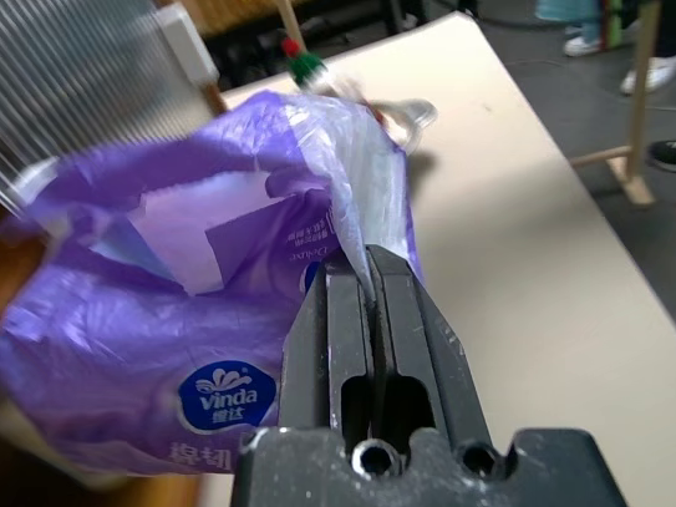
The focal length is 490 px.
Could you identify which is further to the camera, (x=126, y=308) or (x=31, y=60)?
(x=31, y=60)

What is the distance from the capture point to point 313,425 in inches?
2.63

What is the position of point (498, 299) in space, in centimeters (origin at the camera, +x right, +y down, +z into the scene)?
(10.3, 3.0, 32.0)

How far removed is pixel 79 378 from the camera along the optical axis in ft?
0.394

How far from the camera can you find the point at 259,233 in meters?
0.115

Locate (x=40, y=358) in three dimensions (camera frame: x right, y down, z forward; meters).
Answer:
(-0.073, 0.026, 0.120)

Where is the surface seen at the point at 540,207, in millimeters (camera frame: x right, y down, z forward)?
(150, -34, 366)

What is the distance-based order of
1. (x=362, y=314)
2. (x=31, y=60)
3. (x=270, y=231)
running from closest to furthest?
1. (x=362, y=314)
2. (x=270, y=231)
3. (x=31, y=60)

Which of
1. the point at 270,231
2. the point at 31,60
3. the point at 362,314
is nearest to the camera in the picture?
the point at 362,314

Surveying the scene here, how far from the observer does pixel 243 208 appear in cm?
11.3

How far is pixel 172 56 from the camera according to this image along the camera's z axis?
0.428m

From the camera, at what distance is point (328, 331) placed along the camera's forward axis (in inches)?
3.09

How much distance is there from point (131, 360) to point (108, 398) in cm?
1.1

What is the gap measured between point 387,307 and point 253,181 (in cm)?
4.6

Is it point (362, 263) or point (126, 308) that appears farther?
point (126, 308)

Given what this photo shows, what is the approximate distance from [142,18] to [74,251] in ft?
1.069

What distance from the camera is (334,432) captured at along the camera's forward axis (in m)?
0.064

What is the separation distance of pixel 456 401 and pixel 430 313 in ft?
0.055

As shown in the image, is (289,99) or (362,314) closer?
(362,314)

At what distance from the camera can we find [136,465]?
12.6 cm

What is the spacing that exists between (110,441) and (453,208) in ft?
1.062

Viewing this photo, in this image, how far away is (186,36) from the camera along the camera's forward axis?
42.1 centimetres
